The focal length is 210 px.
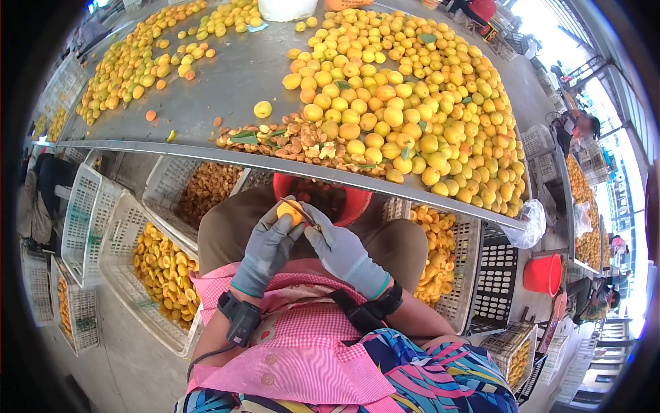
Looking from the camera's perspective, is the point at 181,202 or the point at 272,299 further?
the point at 181,202

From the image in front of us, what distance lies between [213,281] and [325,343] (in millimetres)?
259

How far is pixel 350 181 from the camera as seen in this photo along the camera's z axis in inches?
16.89

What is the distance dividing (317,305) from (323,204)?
46.5 centimetres

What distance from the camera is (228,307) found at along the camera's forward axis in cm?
26.9

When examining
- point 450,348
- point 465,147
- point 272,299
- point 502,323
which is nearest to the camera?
point 450,348

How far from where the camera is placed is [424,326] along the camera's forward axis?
11.87 inches

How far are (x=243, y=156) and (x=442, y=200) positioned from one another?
458mm

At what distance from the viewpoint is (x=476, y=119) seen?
55.3cm

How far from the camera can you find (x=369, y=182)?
1.445 feet

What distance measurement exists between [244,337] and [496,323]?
3.410 ft

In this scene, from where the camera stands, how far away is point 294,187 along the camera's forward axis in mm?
784

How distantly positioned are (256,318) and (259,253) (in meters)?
0.102

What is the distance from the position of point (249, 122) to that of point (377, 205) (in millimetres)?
625

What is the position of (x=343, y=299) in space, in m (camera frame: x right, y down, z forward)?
(0.008, 0.152, 0.354)

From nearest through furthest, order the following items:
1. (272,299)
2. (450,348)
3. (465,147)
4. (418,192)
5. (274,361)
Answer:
(274,361), (450,348), (272,299), (418,192), (465,147)

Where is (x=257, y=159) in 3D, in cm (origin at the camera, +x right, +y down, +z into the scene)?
(-16.4, -10.8, 39.2)

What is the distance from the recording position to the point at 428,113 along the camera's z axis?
19.11 inches

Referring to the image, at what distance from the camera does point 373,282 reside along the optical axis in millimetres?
309

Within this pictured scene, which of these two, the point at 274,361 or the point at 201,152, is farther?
the point at 201,152

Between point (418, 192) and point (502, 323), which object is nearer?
point (418, 192)

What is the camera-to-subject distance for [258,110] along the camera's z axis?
429mm

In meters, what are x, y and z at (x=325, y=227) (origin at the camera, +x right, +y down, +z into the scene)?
(-0.021, 0.021, 0.329)
